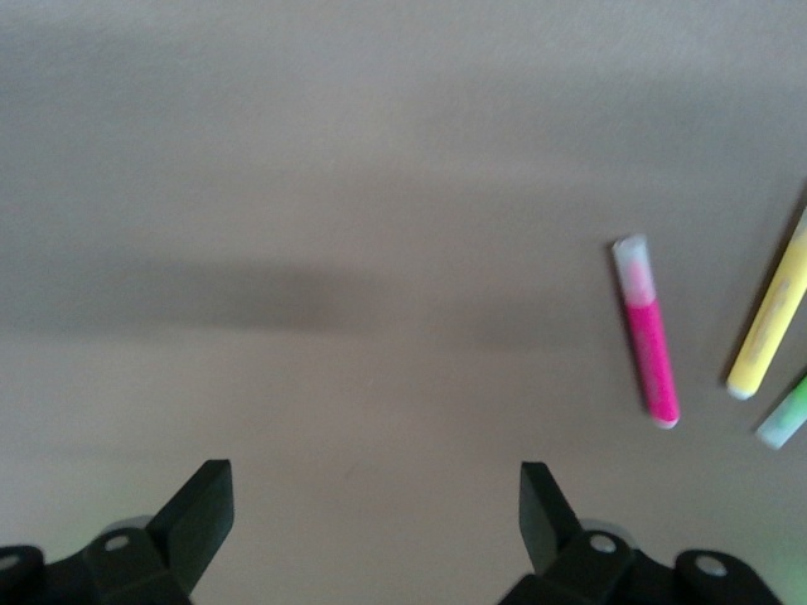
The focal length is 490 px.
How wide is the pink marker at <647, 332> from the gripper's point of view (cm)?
About 1.8 cm.
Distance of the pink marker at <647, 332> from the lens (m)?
About 0.270 m.
